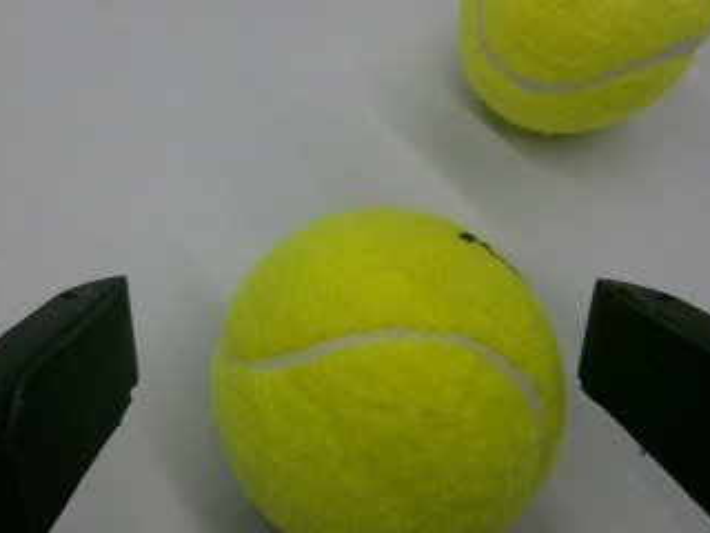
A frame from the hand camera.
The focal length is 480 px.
How far is the spot at (429,320) away from the spot at (471,272) in cm? Answer in JSON. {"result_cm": 1.0}
Distance of the spot at (429,320) from camera < 3 centimeters? Answer in JSON. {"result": false}
Would you say the spot at (329,214) is behind the spot at (471,272), depth-wise, from the camera's view? Answer in JSON. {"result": true}
